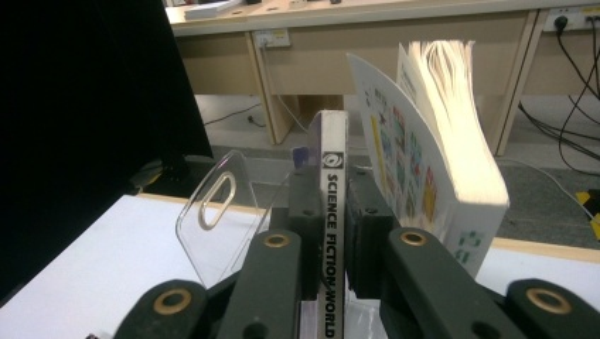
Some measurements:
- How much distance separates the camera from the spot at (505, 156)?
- About 152.5 cm.
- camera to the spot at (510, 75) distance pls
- It's roughly 129.8 cm from the lens.
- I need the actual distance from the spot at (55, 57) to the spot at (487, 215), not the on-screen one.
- 153.5 cm
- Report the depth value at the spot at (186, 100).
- Approximately 145.3 cm.
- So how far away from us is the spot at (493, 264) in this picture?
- Maybe 37.0 cm.
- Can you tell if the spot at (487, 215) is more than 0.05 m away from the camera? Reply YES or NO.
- YES
